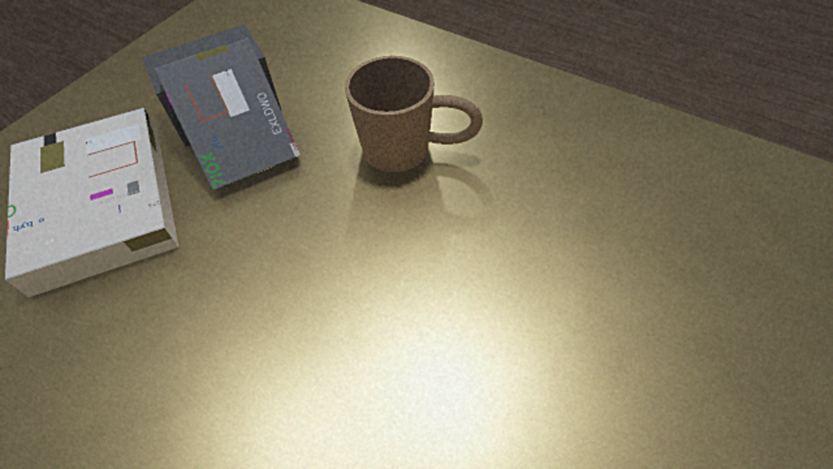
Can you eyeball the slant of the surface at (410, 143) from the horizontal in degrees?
85

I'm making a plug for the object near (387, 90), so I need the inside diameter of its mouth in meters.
0.06

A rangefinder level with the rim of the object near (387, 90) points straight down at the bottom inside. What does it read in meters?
0.07

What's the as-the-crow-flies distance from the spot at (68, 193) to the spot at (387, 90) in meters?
0.27

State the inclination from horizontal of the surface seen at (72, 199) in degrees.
0

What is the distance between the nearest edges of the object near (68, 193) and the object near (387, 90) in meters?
0.17

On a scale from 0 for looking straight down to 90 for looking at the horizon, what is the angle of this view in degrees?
35

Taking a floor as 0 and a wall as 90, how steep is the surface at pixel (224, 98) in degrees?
43

